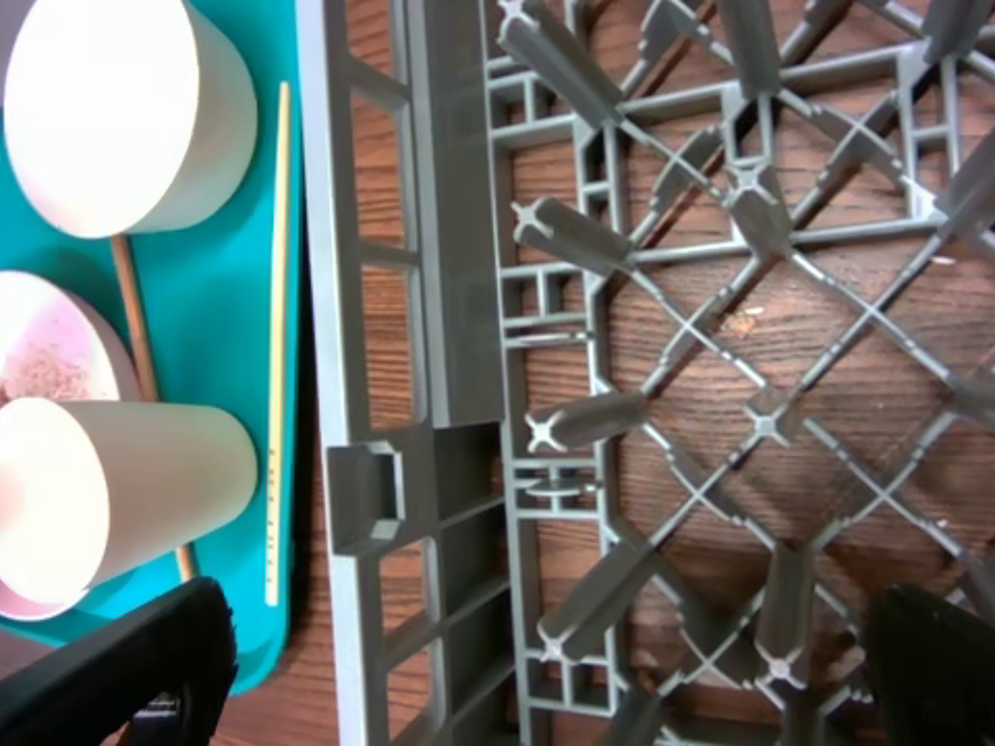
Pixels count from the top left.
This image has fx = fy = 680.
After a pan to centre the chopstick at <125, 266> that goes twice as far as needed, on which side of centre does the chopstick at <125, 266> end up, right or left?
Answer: Right.
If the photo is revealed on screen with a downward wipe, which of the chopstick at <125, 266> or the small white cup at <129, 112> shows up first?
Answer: The small white cup.
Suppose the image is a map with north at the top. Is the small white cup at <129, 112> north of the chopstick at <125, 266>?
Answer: Yes.
